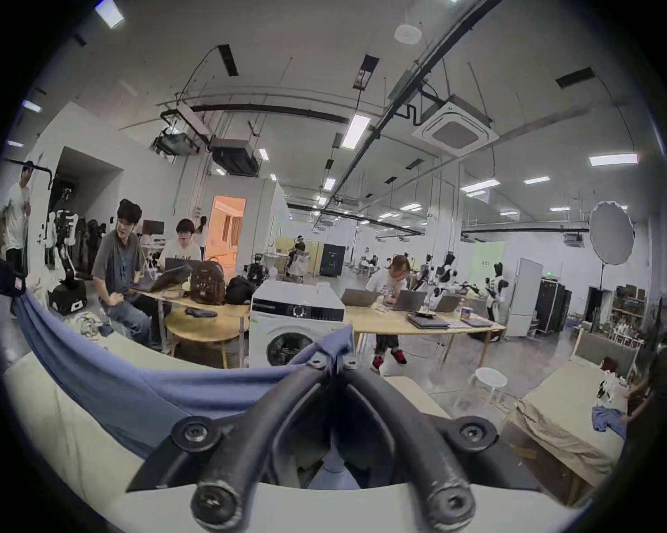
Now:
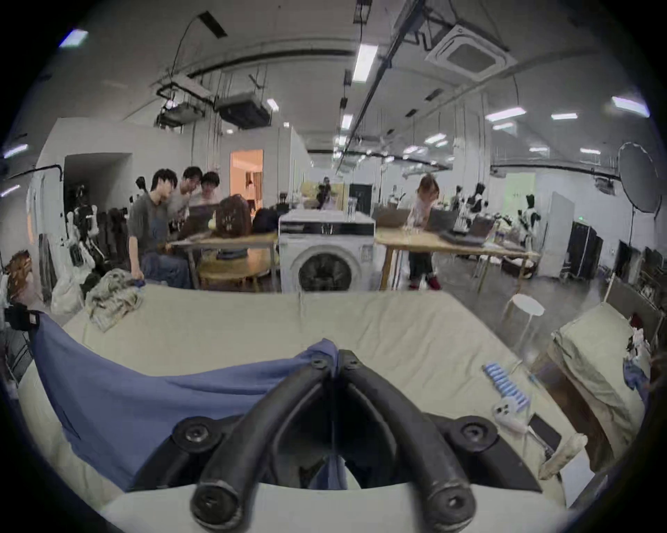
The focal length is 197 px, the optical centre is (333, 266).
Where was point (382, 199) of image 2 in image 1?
[354, 260]
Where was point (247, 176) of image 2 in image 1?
[227, 219]
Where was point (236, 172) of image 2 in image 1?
[216, 214]
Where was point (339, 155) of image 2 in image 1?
[317, 213]
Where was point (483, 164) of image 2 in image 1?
[454, 231]
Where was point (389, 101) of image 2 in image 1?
[371, 166]
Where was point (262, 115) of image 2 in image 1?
[251, 164]
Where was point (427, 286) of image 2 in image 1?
[392, 359]
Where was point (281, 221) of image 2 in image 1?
[255, 298]
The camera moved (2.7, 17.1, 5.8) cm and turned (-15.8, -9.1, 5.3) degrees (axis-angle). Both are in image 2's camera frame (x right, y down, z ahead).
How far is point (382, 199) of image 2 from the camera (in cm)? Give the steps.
Match in image 1: (354, 260)
Lens distortion: small
With the camera's turn undone = (354, 260) rotated by (15.8, 9.1, -5.3) degrees = (385, 199)
Shift in x = 385 - 382 = 3 px, too small to triangulate
Depth ~ 742.7 cm
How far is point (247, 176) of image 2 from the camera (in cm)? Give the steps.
Match in image 1: (227, 219)
Lens distortion: too large to triangulate
Depth ~ 522.8 cm
